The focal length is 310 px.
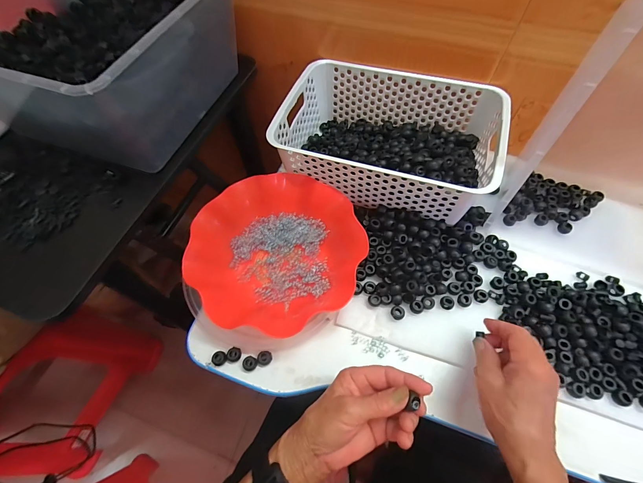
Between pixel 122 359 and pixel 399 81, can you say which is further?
pixel 122 359

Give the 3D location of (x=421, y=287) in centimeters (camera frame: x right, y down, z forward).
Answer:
(13.3, 6.1, 41.2)

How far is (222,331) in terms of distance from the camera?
0.405 m

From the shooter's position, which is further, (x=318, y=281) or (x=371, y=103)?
(x=371, y=103)

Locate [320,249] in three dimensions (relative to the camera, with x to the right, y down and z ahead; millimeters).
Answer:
(-1, 12, 456)

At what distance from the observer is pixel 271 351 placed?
0.396 meters

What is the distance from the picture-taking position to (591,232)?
1.490ft

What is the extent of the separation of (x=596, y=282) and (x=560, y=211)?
4.45 inches

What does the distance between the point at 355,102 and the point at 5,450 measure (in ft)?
3.261

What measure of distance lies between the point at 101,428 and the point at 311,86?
42.71 inches

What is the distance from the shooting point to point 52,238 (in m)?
0.370

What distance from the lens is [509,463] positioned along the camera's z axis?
0.890 feet

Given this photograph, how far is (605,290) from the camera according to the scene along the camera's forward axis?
1.358 feet

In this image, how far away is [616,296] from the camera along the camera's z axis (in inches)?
16.24

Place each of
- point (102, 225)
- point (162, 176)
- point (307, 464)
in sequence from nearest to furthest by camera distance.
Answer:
point (307, 464)
point (102, 225)
point (162, 176)

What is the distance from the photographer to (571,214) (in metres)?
0.469

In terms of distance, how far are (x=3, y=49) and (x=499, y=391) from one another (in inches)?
28.05

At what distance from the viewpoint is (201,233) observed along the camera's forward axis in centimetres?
41.6

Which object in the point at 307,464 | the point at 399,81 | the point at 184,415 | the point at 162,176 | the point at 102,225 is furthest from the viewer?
the point at 184,415

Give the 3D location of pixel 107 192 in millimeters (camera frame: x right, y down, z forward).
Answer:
(-276, -63, 396)

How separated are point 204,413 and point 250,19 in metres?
1.172

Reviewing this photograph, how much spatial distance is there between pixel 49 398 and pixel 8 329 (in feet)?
2.566

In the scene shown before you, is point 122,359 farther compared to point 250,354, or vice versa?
point 122,359
